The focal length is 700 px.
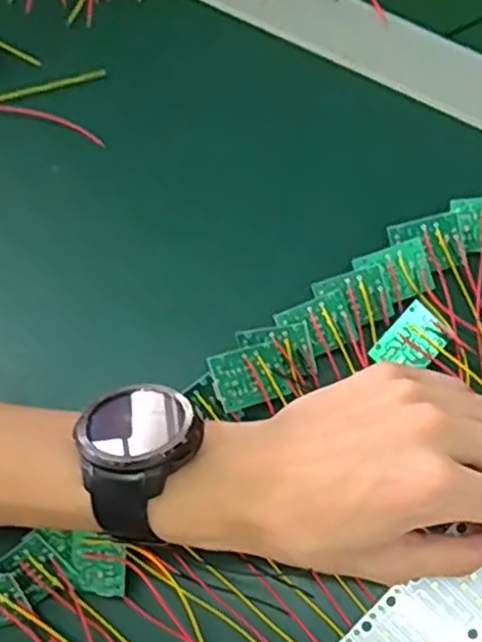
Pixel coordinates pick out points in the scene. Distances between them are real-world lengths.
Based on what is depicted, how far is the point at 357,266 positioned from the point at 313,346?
1.76 inches

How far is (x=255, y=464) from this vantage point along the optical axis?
27.8cm

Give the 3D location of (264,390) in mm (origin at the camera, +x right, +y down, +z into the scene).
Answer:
(12, 34, 334)

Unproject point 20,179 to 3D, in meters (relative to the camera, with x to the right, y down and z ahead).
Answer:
(-0.112, -0.069, 0.415)

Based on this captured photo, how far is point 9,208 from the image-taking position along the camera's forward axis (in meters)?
0.409

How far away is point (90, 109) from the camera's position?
42.9 cm

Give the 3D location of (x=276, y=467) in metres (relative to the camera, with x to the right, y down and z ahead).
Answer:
(0.014, 0.059, 0.274)

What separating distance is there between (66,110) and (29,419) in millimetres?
199

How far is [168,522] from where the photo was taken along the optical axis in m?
0.273

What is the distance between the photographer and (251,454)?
0.926 feet

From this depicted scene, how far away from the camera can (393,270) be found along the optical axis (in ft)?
1.149

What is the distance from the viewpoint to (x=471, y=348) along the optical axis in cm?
33.5

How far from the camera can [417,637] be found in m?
0.292

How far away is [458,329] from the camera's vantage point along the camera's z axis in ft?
1.122
